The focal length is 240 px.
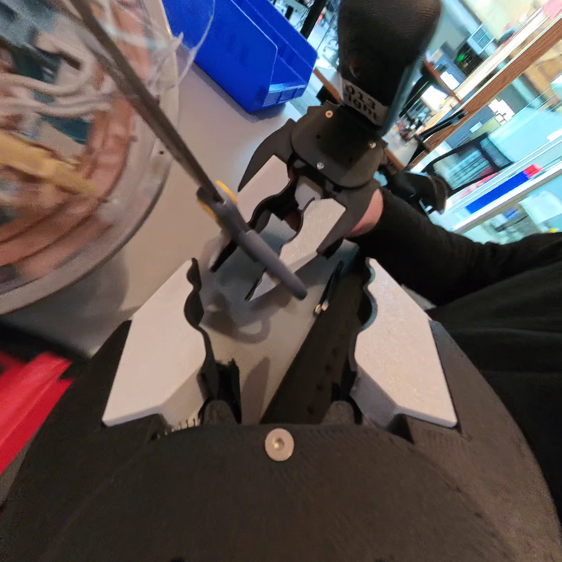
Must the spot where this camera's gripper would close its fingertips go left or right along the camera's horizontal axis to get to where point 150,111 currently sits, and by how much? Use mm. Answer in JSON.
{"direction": "left", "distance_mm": 44}

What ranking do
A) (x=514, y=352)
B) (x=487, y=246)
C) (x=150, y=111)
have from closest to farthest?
1. (x=150, y=111)
2. (x=514, y=352)
3. (x=487, y=246)

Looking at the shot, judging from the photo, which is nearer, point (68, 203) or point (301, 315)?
point (68, 203)

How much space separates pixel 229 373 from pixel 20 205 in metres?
0.15

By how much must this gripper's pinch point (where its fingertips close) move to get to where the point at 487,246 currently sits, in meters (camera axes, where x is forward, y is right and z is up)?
(0.202, 0.310, 0.037)

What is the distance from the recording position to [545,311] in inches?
8.59

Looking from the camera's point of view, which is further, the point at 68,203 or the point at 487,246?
the point at 487,246

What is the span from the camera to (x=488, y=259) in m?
0.34

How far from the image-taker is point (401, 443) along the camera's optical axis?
1.94 inches

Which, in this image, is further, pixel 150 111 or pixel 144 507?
pixel 150 111

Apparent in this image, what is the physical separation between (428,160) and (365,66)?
490.7 cm

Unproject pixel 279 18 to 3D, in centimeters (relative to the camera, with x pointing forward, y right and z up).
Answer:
(46.7, -0.3, 51.9)

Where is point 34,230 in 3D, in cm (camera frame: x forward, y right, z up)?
(9.3, -9.7, 2.0)

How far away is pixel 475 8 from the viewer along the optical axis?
4.02 m

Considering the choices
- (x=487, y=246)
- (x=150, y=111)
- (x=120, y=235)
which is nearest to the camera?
(x=150, y=111)

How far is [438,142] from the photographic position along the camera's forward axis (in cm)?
316.5

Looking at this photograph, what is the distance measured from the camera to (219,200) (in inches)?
4.78

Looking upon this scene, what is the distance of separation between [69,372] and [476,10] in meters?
6.99

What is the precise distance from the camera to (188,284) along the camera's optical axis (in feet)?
0.34

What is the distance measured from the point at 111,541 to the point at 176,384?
0.03 meters

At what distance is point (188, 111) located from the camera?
1.077 feet

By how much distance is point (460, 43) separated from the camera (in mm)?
4216

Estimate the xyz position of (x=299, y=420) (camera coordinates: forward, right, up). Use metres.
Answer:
(0.186, 0.014, -0.110)

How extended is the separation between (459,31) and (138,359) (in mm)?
6849

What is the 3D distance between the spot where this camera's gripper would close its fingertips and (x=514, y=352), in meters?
0.21

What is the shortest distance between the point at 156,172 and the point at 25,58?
0.159ft

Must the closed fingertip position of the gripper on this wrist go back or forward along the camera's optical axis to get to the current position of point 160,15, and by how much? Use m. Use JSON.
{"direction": "back", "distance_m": 0.056}
